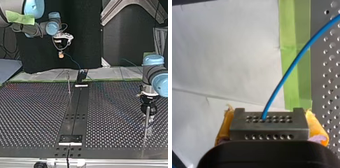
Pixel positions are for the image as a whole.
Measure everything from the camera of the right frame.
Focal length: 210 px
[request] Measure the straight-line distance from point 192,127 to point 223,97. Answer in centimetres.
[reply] 14.3 cm
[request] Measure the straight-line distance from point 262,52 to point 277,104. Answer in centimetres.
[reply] 10.4 cm
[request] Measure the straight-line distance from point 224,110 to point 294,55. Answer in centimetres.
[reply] 20.2 cm
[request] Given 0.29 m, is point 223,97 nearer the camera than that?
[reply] No
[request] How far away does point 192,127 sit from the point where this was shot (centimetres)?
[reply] 53.1 cm
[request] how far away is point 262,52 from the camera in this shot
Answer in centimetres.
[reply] 37.8 cm
